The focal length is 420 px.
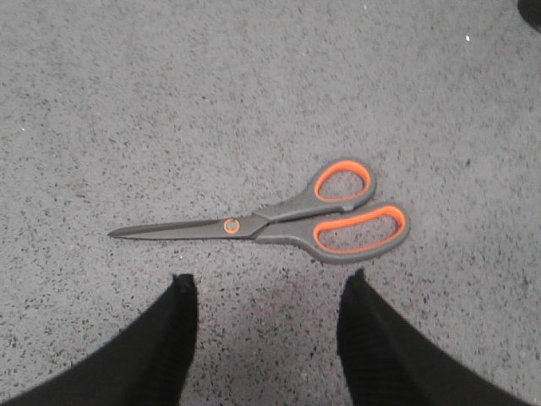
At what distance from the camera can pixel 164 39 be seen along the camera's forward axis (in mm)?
375

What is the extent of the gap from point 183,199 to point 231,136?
64 millimetres

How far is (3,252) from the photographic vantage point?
27.2 cm

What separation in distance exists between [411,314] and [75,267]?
0.706ft

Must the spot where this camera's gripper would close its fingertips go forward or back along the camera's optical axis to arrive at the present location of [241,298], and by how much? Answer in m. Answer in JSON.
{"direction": "forward", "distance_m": 0.148}

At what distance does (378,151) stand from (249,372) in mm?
183

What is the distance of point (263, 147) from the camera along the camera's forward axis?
1.054ft

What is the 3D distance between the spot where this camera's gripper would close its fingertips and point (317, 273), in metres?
0.163

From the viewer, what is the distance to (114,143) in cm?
31.7

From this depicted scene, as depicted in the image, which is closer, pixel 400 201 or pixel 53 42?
pixel 400 201

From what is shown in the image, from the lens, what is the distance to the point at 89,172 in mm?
304

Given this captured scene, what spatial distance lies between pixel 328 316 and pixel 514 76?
273 mm

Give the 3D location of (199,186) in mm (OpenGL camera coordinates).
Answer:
(-52, 0, -302)

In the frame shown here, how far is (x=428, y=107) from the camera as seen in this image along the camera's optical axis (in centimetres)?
34.7

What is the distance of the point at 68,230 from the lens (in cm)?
28.2

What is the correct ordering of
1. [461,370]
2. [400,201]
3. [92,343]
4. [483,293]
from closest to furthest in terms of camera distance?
1. [461,370]
2. [92,343]
3. [483,293]
4. [400,201]

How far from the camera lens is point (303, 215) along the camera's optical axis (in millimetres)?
285

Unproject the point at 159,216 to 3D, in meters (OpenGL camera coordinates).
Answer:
(-0.077, -0.021, -0.289)

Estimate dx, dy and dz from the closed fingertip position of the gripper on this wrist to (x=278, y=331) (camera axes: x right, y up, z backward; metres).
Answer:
(0.005, -0.055, -0.139)

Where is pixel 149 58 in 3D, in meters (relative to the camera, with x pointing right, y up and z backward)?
(-0.105, 0.110, -0.362)

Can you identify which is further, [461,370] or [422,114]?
[422,114]

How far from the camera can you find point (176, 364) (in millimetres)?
92

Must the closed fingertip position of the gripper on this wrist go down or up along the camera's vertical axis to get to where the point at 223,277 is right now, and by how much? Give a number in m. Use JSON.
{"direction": "down", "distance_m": 0.026}

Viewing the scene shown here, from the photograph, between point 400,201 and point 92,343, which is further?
point 400,201

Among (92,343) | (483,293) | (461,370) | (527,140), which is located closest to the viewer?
(461,370)

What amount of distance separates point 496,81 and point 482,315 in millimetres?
209

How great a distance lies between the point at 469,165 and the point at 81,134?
297mm
